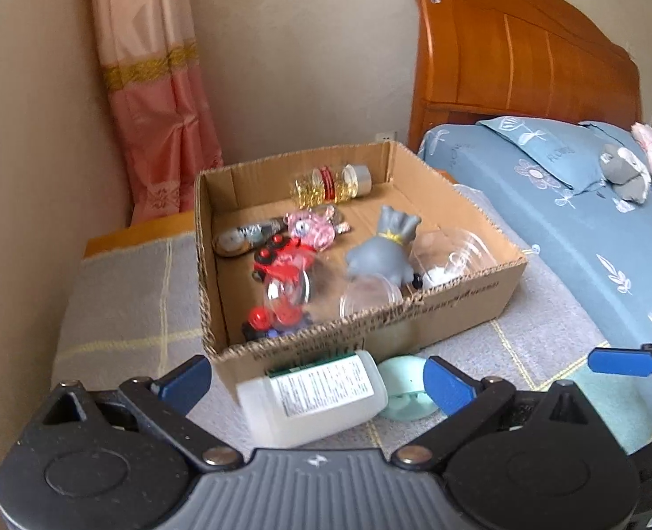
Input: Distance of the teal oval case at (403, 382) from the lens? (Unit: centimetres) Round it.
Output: Roughly 22 cm from the viewpoint.
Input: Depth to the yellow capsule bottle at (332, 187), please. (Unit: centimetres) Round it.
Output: It's 37 cm away.
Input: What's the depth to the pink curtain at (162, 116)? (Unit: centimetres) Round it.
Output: 62 cm.
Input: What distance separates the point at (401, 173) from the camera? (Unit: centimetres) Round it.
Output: Roughly 41 cm from the viewpoint.
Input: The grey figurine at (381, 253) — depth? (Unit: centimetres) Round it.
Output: Estimated at 27 cm.
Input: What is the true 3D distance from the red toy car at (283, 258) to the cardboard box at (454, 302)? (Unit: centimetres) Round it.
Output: Straight line: 14 cm.
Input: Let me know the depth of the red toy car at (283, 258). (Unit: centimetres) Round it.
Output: About 27 cm.
